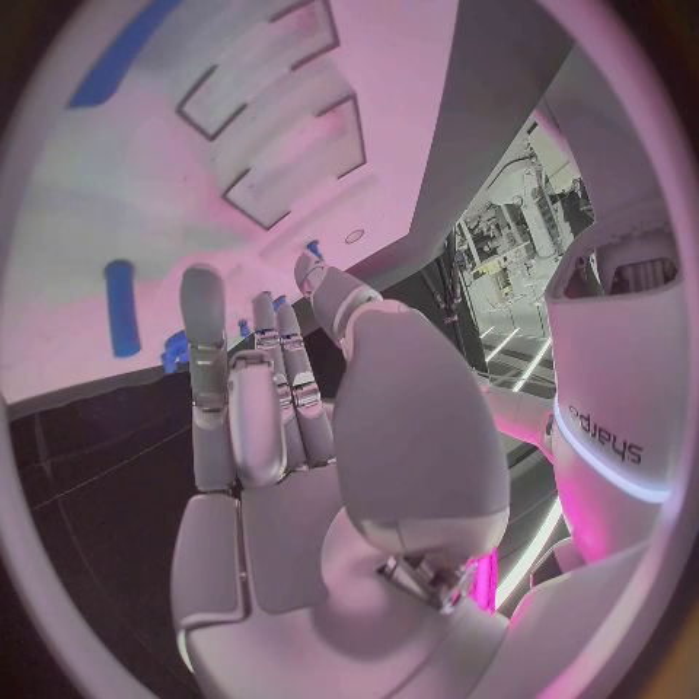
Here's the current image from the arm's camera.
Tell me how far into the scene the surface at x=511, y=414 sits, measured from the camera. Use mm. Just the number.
350
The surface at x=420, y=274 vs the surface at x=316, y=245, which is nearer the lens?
surface at x=316, y=245
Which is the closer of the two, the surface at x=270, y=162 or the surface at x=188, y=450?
surface at x=270, y=162
